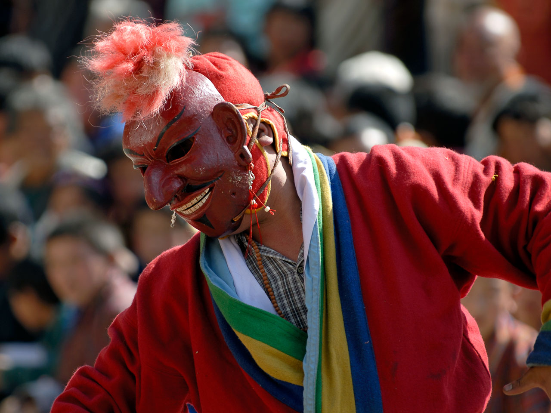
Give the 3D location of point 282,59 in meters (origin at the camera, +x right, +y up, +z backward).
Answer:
(0.06, 1.30, -12.62)

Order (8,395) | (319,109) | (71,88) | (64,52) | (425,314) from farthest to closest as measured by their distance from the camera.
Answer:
(64,52) > (71,88) > (319,109) > (8,395) > (425,314)

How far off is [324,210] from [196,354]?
0.63 metres

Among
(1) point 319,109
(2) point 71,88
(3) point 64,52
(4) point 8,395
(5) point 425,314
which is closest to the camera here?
(5) point 425,314

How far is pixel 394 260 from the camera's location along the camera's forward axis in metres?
4.34

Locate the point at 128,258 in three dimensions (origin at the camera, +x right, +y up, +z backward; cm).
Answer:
(-93, -33, -901)

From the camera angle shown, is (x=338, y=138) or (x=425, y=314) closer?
(x=425, y=314)

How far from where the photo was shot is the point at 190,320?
15.5 ft

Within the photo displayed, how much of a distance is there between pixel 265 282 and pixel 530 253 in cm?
89

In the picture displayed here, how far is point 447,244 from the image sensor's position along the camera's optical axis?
14.5ft

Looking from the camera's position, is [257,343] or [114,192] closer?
[257,343]

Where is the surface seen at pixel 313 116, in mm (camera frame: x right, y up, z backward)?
(281, 674, -10719)

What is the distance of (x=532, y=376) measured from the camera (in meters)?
4.12

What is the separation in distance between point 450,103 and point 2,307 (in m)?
3.46

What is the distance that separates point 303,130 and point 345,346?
20.6 feet

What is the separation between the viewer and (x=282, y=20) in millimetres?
12461

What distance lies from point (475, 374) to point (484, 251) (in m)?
0.40

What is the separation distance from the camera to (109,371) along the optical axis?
4.84 m

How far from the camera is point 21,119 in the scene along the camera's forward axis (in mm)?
11961

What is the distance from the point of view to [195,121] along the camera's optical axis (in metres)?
4.38

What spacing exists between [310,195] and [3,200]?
6.40m

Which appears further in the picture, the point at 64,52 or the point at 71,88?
the point at 64,52

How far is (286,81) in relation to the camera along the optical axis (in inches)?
437
